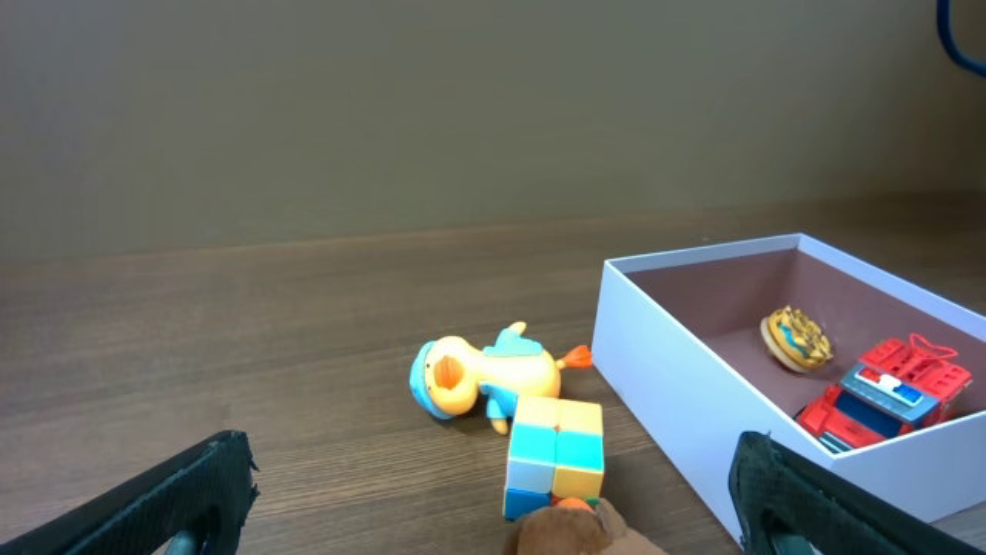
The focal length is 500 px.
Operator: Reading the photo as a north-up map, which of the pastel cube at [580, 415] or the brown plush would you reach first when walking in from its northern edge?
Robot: The pastel cube.
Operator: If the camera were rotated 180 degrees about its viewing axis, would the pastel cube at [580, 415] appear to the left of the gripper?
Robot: Yes.
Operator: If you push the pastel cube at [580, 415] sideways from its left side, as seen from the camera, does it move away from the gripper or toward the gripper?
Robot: Away from the gripper.
